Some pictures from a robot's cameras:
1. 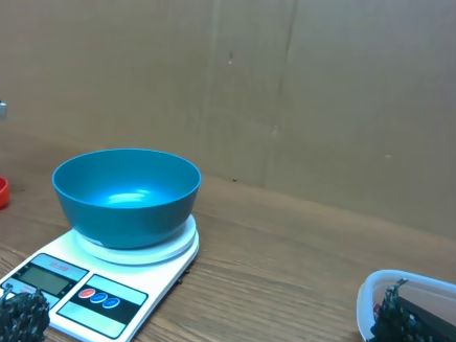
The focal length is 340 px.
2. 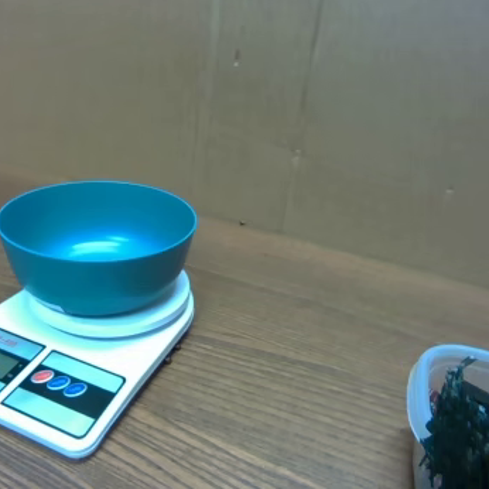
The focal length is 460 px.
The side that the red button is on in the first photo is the left.
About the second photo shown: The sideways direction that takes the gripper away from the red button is right.
